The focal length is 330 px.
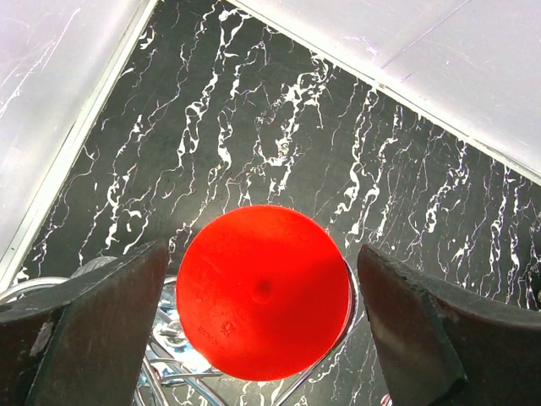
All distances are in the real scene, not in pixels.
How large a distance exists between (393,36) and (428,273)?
39.8cm

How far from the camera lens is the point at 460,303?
7.9 centimetres

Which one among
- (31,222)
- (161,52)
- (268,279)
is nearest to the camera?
(268,279)

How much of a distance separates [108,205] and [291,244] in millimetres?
365

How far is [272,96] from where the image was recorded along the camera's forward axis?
0.524m

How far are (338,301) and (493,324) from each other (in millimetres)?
87

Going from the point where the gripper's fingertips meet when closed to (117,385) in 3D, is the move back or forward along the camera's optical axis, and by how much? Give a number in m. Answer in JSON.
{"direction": "back", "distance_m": 0.048}

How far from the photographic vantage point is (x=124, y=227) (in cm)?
44.1

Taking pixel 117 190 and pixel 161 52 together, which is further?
pixel 161 52

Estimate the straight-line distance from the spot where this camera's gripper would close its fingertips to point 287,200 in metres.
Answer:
0.368

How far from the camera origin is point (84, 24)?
0.372 metres

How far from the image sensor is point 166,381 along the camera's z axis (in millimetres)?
422

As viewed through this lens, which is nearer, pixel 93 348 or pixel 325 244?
pixel 93 348

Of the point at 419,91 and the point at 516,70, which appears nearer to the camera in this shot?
the point at 516,70

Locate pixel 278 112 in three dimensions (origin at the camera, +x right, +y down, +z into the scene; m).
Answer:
(0.022, -0.146, 0.525)

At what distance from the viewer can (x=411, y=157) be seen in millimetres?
594

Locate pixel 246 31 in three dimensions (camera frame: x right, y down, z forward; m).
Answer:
(-0.028, -0.274, 0.521)

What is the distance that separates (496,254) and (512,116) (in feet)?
0.846

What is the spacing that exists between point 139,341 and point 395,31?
0.551 m

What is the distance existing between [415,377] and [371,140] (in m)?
0.527

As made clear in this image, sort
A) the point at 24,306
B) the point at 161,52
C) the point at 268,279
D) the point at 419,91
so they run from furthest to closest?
the point at 419,91 → the point at 161,52 → the point at 268,279 → the point at 24,306

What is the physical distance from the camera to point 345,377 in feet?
1.688

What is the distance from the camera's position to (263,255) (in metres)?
0.145

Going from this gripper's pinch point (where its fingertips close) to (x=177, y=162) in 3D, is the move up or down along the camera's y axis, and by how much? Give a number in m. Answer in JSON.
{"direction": "up", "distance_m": 0.079}

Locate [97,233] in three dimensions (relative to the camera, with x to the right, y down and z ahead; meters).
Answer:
(-0.218, 0.037, 0.431)

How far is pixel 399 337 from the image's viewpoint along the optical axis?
101 millimetres

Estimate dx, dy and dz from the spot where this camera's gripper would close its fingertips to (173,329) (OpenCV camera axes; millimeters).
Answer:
(-113, 138, 267)
